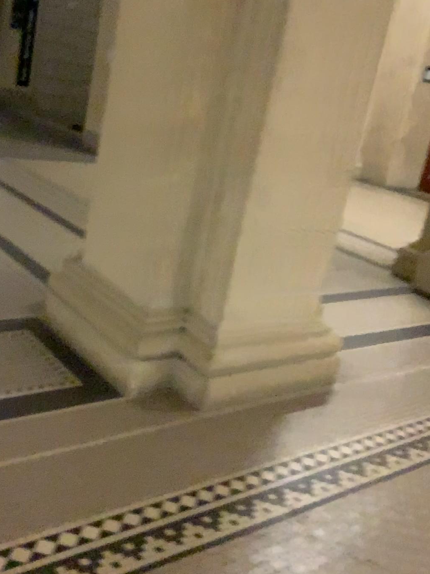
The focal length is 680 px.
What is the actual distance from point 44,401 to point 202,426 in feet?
1.76

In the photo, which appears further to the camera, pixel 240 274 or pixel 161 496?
pixel 240 274

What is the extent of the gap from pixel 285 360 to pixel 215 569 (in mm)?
1082

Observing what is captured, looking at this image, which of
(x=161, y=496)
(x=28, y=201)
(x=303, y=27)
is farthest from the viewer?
(x=28, y=201)

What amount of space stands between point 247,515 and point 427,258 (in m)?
2.98

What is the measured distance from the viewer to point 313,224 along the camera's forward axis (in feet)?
8.64

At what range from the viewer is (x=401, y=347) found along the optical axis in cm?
348

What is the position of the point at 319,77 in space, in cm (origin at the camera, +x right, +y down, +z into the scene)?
(37, -73, 236)

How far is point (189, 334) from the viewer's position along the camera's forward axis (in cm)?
250

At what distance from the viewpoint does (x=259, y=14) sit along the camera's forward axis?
7.13 feet

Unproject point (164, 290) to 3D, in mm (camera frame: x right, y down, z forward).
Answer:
(-185, 12, 2487)

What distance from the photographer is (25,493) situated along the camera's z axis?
1.80 meters

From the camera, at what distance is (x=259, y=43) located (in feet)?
7.20

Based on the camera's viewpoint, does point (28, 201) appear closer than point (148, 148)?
No

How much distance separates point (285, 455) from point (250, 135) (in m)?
1.06

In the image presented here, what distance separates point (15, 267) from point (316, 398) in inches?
66.4

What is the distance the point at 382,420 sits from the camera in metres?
2.64

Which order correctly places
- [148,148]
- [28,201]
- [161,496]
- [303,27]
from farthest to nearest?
[28,201] > [148,148] > [303,27] > [161,496]

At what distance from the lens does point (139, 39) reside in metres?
2.39

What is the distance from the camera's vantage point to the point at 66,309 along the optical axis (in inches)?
106

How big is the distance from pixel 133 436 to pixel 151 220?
2.45 feet

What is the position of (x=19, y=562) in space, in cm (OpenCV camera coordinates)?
(-45, 62, 157)
